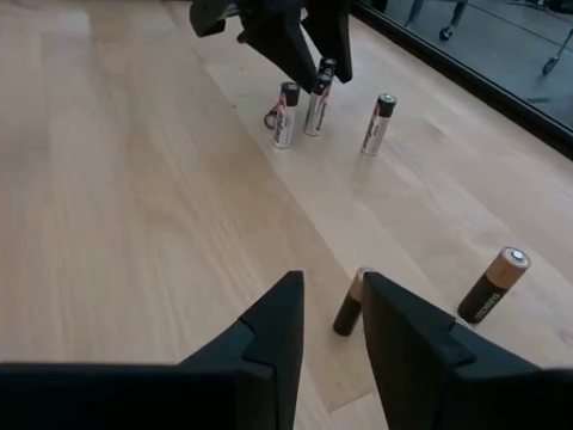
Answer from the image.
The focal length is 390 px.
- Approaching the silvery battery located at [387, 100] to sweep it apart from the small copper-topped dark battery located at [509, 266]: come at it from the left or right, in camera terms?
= right
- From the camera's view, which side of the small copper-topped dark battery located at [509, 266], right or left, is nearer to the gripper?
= left
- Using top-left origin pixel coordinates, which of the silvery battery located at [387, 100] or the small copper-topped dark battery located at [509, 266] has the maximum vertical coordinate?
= the small copper-topped dark battery
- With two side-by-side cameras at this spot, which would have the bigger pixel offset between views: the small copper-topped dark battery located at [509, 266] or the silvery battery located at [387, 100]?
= the small copper-topped dark battery
